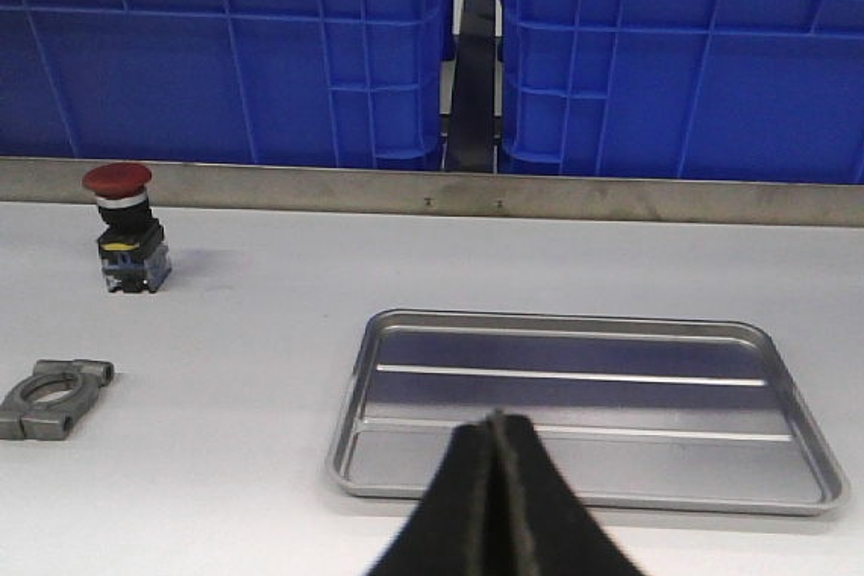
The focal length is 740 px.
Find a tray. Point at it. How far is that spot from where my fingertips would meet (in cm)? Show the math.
Where the fingertips would meet: pixel (499, 477), depth ≈ 11.7 cm
Tray: pixel (658, 414), depth ≈ 39.0 cm
Ahead = object depth − fingertip depth = 39.0 − 11.7 = 27.3 cm
Right of the fingertips ≈ 9.0 cm
Down from the fingertips ≈ 4.2 cm
Total distance = √(ahead² + right² + down²) = √(27.3² + 9.0² + 4.2²) = 29.1 cm
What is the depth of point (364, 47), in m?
0.525
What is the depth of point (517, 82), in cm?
55.3
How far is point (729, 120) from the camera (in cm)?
55.5
